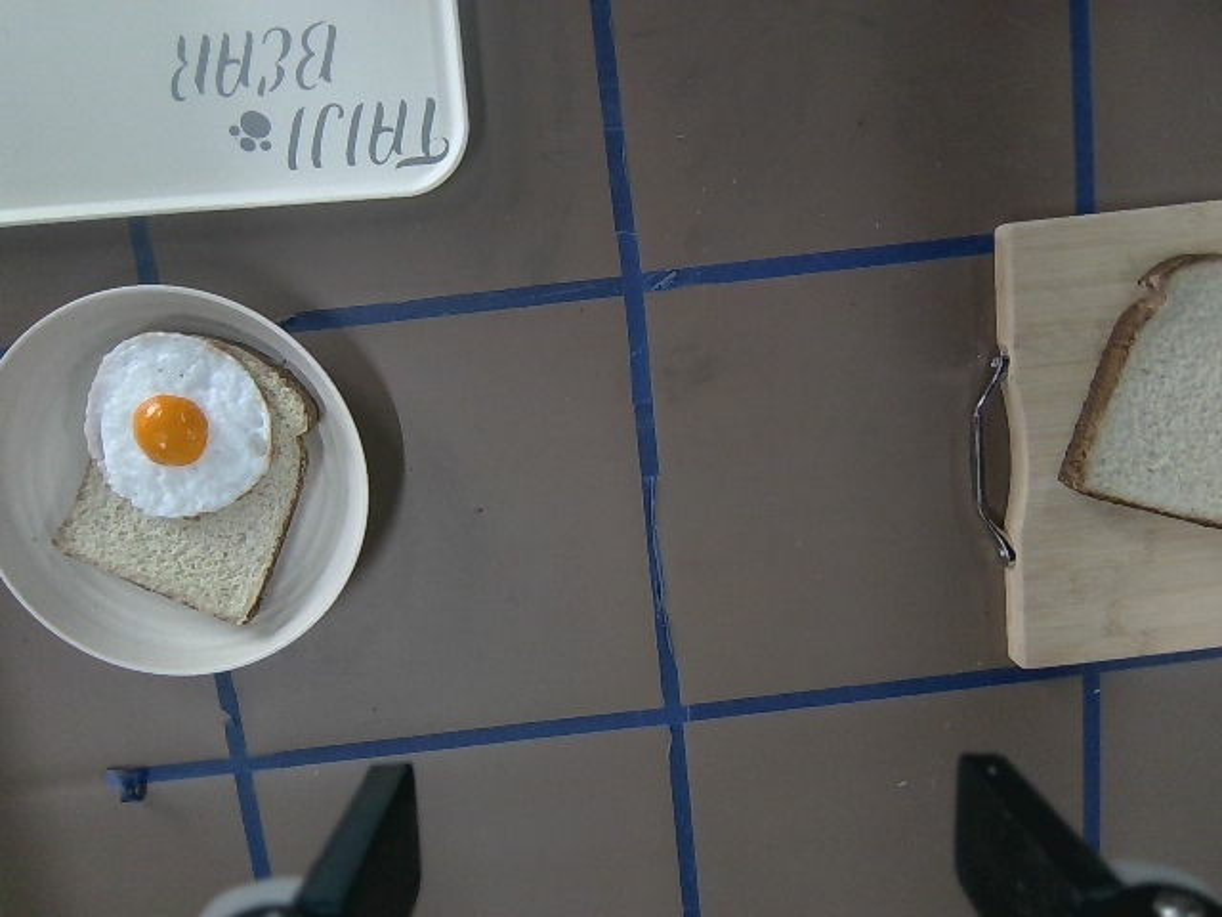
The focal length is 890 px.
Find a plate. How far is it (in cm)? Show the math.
Position in the image: (125, 625)
Edges: (184, 289), (184, 675)
Apparent size = 675 - 289 = 386 px
Physical size: about 19.8 cm
Depth = focal length * physical size / apparent size = 890 * 19.8 / 386 = 45.7 cm
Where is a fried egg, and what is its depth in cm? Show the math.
Position in the image: (176, 411)
Edges: (84, 425), (270, 425)
Apparent size = 270 - 84 = 186 px
Physical size: about 9.2 cm
Depth = focal length * physical size / apparent size = 890 * 9.2 / 186 = 44.0 cm
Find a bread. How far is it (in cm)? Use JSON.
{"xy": [210, 562], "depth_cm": 45.7}
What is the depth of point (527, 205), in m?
0.45
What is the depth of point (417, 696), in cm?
49.1
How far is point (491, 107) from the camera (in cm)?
44.0
